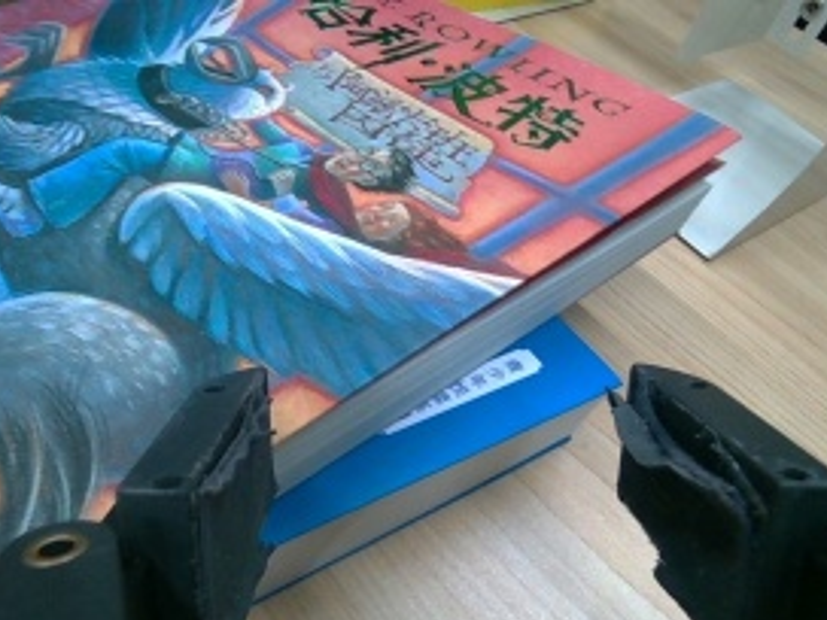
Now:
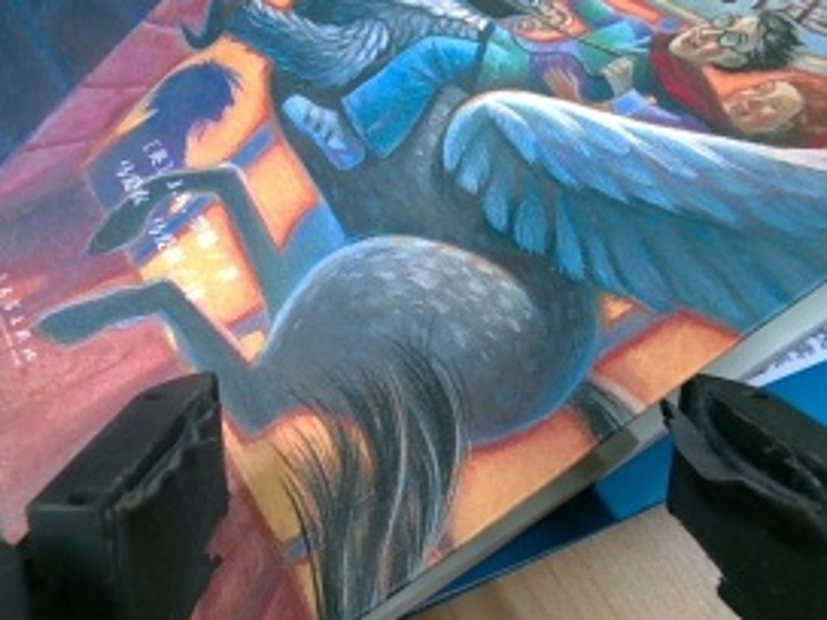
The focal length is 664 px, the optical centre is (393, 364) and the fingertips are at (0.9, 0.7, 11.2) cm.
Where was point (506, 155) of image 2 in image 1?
[178, 234]
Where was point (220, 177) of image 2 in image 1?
out of view
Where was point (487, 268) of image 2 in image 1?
[145, 327]
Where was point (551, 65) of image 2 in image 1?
[229, 168]
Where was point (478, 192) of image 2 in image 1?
[148, 261]
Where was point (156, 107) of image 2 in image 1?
out of view
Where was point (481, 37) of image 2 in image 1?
[171, 142]
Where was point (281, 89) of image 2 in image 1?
out of view
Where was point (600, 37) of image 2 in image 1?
[272, 152]
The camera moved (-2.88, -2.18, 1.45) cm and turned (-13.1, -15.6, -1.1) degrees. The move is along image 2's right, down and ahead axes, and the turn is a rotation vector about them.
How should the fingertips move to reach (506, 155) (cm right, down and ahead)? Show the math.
Match in image 1: (178, 234)
Lens distortion: small
With the camera's turn undone = (178, 234) rotated by (13.1, 15.6, 1.1) degrees = (362, 74)
Parallax in x = 362 - 506 = -144 px
Pixels from centre = 362 - 393 = -31 px
Depth = (focal length * move right - pixels from centre * move ahead) / parallax = (664 * (-2.88) - (-31) * 1.45) / (-144) = (-1912.32 - (-44.95)) / (-144) = -1867.37 / (-144) = 13.0 cm
Right of the camera = (x - centre x) * depth / focal length = (506 - 393) * 13.0 / 664 = 2.2 cm
Down from the camera = (y - centre y) * depth / focal length = (155 - 364) * 13.0 / 664 = -4.1 cm
From the fingertips = (right, down, depth) - fingertips = (2.2, -4.1, 13.0) - (0.9, 0.7, 11.2) = (1.3, -4.8, 1.8) cm
Between the fingers? no
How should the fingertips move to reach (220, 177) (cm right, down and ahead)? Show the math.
Match in image 1: out of view, so can't triangulate
Depth: about 12.9 cm
Right of the camera = (x - centre x) * depth / focal length = (220 - 393) * 12.9 / 664 = -3.4 cm
Down from the camera = (y - centre y) * depth / focal length = (177 - 364) * 12.9 / 664 = -3.6 cm
From the fingertips = (right, down, depth) - fingertips = (-3.4, -3.6, 12.9) - (0.9, 0.7, 11.2) = (-4.3, -4.3, 1.7) cm
Between the fingers? no
